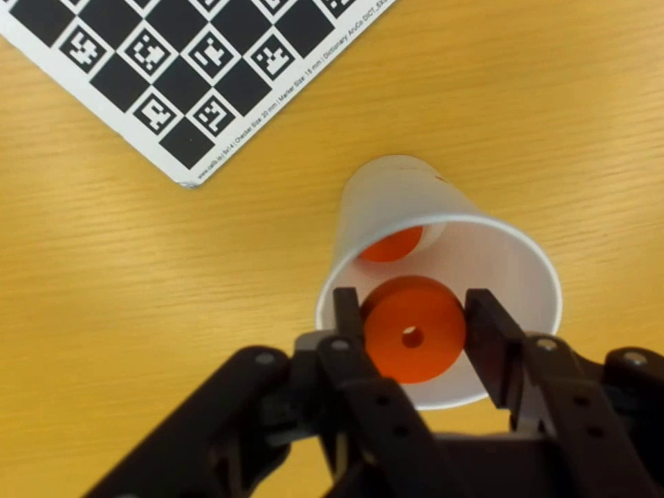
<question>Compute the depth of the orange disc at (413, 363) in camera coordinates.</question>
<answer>16.8 centimetres</answer>
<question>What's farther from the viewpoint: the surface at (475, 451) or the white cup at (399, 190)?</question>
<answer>the white cup at (399, 190)</answer>
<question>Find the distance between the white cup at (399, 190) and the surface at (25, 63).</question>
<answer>18.7 centimetres</answer>
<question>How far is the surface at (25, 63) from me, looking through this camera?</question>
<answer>23.8 centimetres</answer>
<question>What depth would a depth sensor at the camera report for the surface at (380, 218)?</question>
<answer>17.4 centimetres</answer>
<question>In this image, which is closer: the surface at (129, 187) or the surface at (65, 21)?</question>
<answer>the surface at (65, 21)</answer>
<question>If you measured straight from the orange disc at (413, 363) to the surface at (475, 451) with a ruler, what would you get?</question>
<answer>7.5 centimetres</answer>
